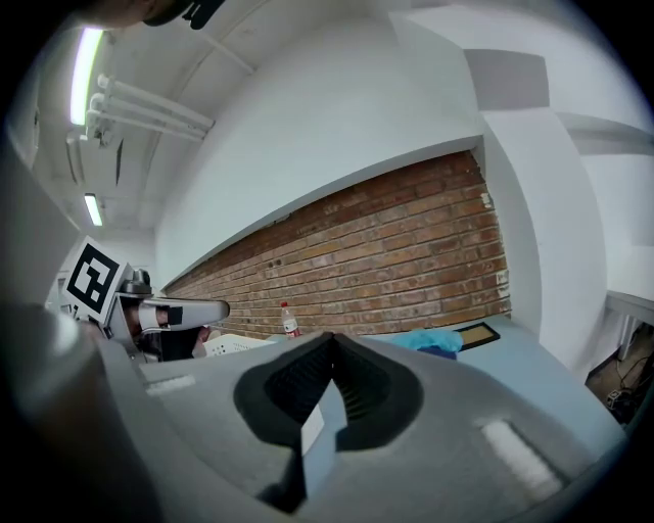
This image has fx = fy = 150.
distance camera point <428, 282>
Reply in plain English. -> About 21.6 inches.
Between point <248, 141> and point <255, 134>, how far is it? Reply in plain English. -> The distance is about 2.8 inches.
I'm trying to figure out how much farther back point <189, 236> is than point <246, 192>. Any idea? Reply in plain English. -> Around 18.1 inches, I think.
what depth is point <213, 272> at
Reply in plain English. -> It's 49.6 inches away.
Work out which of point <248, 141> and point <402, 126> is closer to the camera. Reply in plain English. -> It looks like point <402, 126> is nearer.
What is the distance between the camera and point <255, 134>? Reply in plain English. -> 29.5 inches from the camera.
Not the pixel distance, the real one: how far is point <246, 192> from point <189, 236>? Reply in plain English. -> Roughly 42.0 inches.
